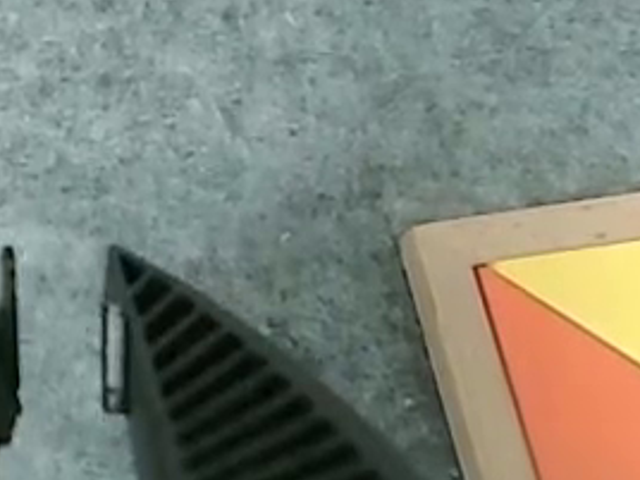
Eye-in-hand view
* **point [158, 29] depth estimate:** 23.1 centimetres
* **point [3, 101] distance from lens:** 21.9 centimetres
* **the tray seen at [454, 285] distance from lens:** 21.2 centimetres
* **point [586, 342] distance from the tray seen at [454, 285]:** 2.5 centimetres
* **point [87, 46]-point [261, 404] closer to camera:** point [261, 404]
